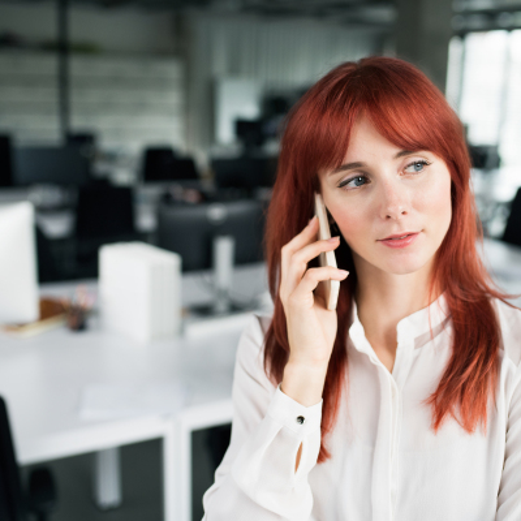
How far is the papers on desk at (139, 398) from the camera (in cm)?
189.2
